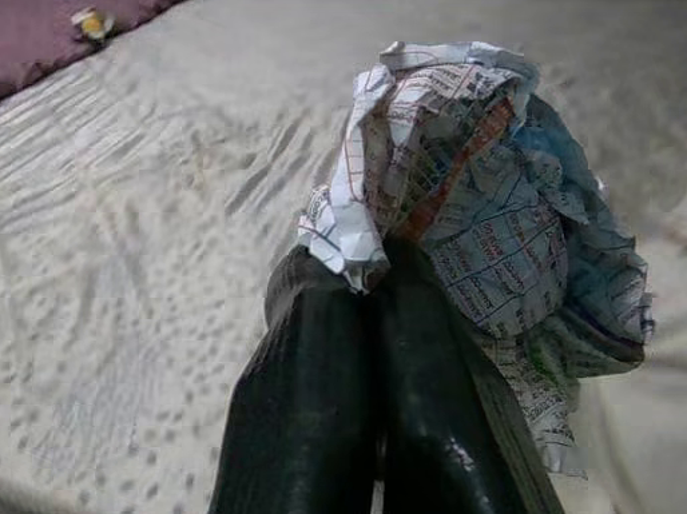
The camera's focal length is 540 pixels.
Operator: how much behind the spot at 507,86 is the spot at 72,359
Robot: 10.8 inches.
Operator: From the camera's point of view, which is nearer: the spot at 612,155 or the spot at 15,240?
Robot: Looks like the spot at 15,240.
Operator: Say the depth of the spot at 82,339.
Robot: 15.7 inches or so.
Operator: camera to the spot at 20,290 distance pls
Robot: Roughly 17.4 inches.
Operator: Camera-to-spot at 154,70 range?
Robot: It's 33.3 inches away.
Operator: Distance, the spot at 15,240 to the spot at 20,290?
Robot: roughly 3.1 inches
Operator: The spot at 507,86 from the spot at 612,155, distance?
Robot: Looks like 23.4 inches.
